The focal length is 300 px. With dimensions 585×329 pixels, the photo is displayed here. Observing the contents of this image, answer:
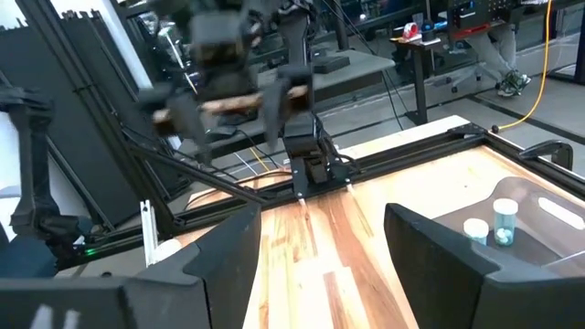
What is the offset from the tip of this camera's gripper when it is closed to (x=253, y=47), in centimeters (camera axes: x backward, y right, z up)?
(-20.7, -6.0, 14.3)

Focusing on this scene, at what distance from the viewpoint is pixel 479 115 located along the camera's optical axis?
242.1 cm

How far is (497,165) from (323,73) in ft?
2.128

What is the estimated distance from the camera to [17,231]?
0.563 metres

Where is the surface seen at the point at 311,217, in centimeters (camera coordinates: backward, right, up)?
(-58.6, 2.3, -10.6)

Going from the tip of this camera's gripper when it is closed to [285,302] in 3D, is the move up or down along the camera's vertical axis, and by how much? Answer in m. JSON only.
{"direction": "down", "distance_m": 0.182}

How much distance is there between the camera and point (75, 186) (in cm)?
237.9

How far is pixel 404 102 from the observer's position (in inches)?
120.41

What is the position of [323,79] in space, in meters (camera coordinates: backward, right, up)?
(-0.995, 0.079, 0.284)

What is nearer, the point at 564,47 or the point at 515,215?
the point at 515,215

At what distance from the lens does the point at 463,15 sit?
1873mm

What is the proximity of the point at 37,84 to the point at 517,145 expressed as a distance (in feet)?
9.823

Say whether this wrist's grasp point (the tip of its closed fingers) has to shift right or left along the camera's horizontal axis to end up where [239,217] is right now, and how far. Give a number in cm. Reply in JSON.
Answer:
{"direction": "left", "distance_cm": 2.9}

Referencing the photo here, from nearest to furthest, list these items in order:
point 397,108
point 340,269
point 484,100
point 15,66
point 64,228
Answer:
point 340,269 < point 64,228 < point 15,66 < point 484,100 < point 397,108

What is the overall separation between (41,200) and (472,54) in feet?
11.893

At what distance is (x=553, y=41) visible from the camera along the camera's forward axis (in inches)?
125.76

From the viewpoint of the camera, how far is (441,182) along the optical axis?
0.569 m

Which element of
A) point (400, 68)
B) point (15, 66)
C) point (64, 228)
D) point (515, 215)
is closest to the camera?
point (515, 215)

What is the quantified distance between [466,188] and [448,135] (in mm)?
184

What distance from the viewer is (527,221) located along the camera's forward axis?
40.4 centimetres

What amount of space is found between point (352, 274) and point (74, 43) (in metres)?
0.597

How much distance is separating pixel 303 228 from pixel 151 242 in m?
0.306

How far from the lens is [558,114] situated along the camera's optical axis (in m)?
2.110

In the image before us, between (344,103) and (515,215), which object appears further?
(344,103)

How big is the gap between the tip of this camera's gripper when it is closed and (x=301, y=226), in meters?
0.472

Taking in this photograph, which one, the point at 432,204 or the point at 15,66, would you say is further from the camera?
the point at 15,66

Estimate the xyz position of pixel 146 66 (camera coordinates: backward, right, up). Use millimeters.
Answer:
(-3126, -1624, 1034)
